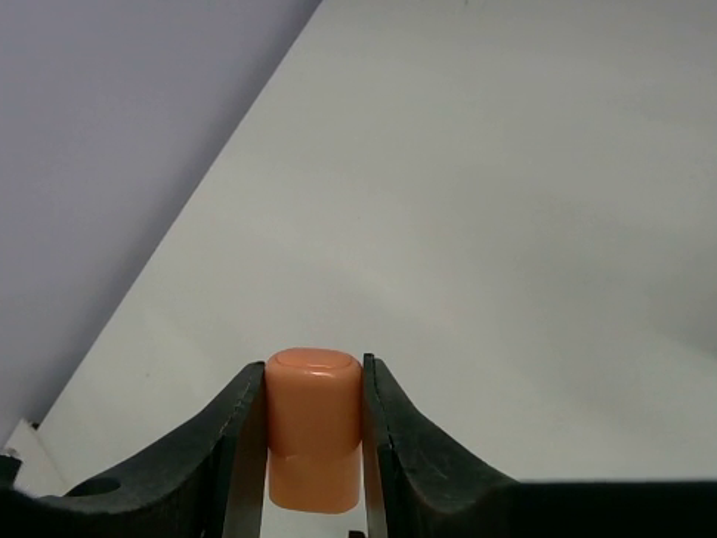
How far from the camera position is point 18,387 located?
57.7 centimetres

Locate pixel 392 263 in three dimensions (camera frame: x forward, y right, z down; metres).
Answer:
(0.434, 0.025, -0.003)

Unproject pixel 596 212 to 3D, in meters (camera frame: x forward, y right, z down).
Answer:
(0.372, 0.149, -0.035)

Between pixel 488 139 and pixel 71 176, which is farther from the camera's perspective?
pixel 71 176

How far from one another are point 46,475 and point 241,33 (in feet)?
1.567

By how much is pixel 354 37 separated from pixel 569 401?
1.334 ft

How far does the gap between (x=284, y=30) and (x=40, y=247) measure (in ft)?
1.111

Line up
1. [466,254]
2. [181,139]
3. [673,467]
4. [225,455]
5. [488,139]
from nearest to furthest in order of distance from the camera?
1. [225,455]
2. [673,467]
3. [466,254]
4. [488,139]
5. [181,139]

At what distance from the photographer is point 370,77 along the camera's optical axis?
53.8 centimetres

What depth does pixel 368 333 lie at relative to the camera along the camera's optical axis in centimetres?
41.8

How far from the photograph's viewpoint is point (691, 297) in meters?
0.323

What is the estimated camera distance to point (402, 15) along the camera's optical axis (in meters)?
0.553

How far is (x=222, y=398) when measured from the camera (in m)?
0.113

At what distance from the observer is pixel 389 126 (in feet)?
1.636

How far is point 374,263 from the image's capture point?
1.453ft

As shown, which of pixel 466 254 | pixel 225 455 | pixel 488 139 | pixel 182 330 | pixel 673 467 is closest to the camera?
pixel 225 455

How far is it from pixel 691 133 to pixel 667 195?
4.3 cm

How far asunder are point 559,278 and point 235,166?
34.6cm

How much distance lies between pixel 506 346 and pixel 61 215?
0.429 metres

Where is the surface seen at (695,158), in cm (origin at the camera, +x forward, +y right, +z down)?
(35.5, 20.0, -6.5)

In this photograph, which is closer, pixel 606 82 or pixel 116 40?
pixel 606 82

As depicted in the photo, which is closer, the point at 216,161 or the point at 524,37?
the point at 524,37

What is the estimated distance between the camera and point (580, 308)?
1.150 feet
